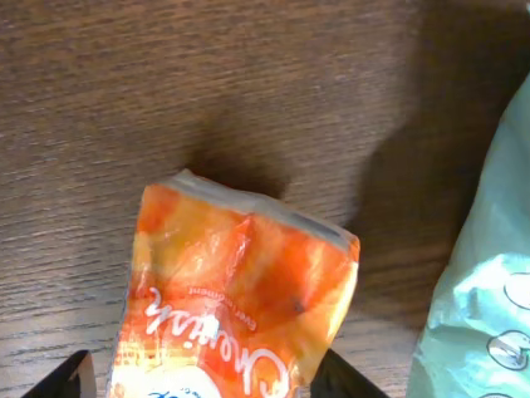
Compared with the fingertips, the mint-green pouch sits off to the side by 7 centimeters to the right.
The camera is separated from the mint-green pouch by 9 centimeters.
